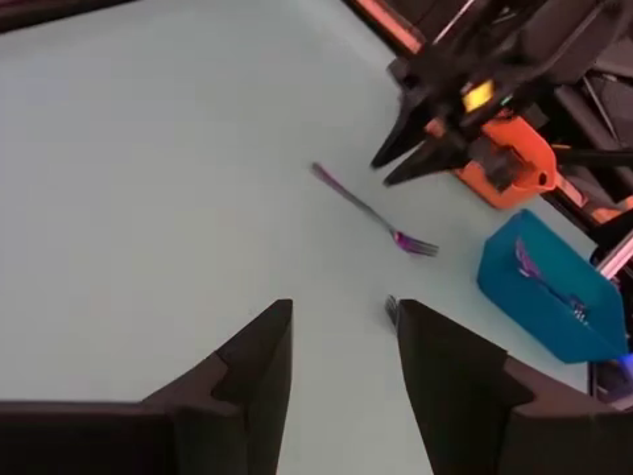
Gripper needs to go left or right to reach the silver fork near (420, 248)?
right
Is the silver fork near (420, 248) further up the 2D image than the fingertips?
yes
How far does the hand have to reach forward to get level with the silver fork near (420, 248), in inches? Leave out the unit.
15.2
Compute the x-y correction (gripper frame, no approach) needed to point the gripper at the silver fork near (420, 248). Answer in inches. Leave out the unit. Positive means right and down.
(5.0, 5.1)
